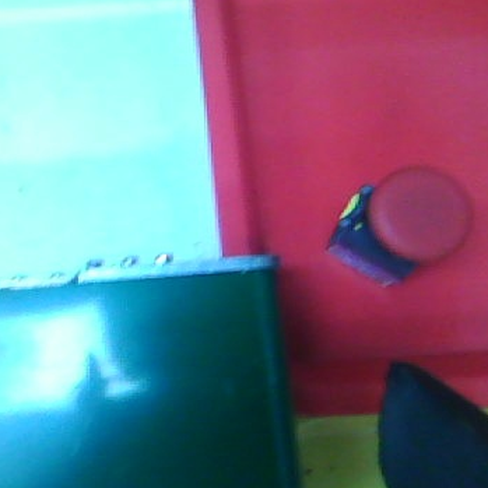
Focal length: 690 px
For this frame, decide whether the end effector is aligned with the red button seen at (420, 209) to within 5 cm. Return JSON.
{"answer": false}
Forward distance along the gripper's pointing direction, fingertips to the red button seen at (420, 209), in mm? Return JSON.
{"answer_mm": 151}
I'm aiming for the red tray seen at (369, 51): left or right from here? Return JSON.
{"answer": "right"}
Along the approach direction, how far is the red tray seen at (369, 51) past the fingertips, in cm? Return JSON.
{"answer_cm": 27.2}
